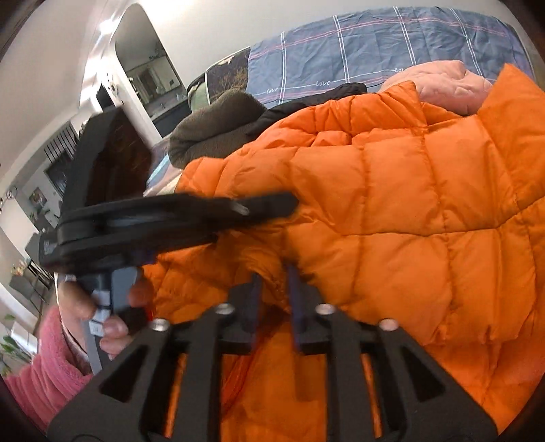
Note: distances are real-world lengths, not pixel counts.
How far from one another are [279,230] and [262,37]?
4.489 ft

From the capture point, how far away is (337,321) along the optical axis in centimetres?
6.9

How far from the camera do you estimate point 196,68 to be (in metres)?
1.322

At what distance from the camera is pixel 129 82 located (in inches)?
77.16

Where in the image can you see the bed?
[374, 44]

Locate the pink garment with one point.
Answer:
[442,85]

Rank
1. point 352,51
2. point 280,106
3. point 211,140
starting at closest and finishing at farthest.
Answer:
point 280,106 → point 211,140 → point 352,51

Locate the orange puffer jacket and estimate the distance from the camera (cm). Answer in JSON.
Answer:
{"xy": [391, 203], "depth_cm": 10.8}

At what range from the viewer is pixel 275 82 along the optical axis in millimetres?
902

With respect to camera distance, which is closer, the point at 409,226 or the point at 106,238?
the point at 106,238

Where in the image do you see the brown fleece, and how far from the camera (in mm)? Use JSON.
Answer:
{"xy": [214, 129], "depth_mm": 434}

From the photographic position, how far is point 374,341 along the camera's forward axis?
60 mm

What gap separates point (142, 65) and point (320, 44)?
124.09 inches

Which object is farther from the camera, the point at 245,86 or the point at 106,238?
the point at 245,86

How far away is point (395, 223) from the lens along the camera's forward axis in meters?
0.104

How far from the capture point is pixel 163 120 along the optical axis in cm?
253.2

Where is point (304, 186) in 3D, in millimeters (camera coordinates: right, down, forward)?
(19, -18, 129)

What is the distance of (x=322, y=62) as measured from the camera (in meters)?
0.761

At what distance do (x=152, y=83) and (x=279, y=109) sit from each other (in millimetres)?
3483

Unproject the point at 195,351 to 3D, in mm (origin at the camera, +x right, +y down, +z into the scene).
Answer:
(-24, 43, 52)

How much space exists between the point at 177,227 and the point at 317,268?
7.6 cm
